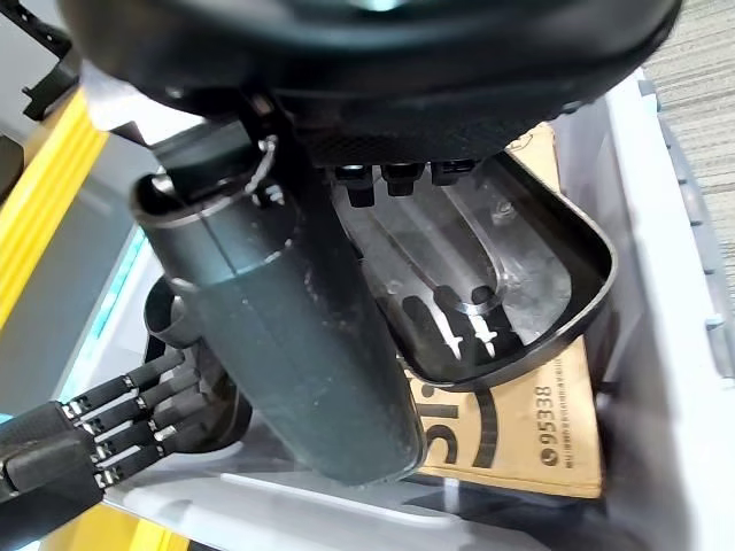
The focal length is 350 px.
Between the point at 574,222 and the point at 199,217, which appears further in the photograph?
the point at 574,222

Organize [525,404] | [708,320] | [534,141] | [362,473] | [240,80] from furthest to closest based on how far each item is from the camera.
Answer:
[534,141]
[525,404]
[708,320]
[362,473]
[240,80]

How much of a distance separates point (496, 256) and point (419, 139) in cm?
18.7

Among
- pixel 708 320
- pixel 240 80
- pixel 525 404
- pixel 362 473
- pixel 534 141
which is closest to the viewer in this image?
pixel 240 80

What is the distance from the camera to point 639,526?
148 mm

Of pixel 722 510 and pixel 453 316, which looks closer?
pixel 722 510

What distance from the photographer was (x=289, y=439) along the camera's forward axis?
77 millimetres

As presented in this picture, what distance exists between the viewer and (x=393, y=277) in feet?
0.854

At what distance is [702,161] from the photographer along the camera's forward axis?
0.590 m

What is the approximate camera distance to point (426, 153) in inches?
2.84

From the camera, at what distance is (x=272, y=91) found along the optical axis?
5.0 cm

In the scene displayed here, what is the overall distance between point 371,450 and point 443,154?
0.226 ft

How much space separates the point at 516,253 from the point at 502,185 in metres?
0.055

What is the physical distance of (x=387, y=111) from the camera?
0.174ft

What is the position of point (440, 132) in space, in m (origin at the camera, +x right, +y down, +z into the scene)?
(0.013, -0.027, 0.061)

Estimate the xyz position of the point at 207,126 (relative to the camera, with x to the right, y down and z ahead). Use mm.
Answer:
(-24, -23, 52)

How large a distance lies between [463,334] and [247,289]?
187 mm

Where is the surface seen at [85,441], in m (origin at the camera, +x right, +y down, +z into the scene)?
(-0.166, 0.093, 0.205)

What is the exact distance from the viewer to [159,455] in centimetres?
25.5

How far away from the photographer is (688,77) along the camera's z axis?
666mm

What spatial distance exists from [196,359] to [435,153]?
0.995 feet

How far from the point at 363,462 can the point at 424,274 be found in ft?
0.586
